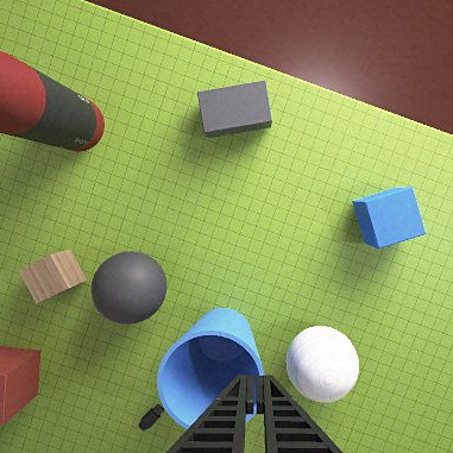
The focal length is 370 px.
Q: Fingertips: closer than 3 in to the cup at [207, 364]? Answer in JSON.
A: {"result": false}
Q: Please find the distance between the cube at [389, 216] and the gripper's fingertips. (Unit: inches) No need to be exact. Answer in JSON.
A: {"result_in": 7}
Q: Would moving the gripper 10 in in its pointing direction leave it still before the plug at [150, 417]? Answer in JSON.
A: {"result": false}
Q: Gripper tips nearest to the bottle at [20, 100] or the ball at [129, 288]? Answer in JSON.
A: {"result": "ball"}
